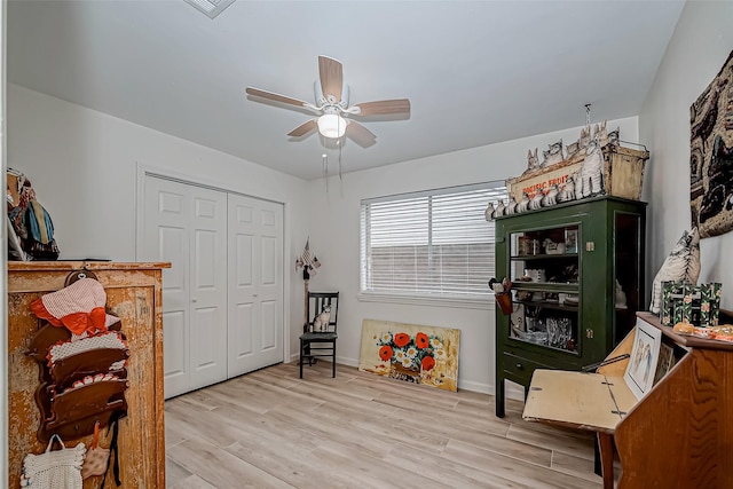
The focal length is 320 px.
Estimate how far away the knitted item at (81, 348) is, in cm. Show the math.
Opposite edges: (47, 356), (123, 339)
True size: about 29.2 cm
Size in pixels = sqrt((123 - 47)^2 + (356 - 339)^2) = 78 px
Distance from the camera = focal length * true size / size in pixels = 320 * 29.2 / 78 = 119.8 cm
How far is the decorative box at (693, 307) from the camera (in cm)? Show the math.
Opposite edges: (660, 303), (720, 303)
True size: about 21.2 cm
Size in pixels = 720 - 660 = 60 px
Distance from the camera = focal length * true size / size in pixels = 320 * 21.2 / 60 = 113.1 cm
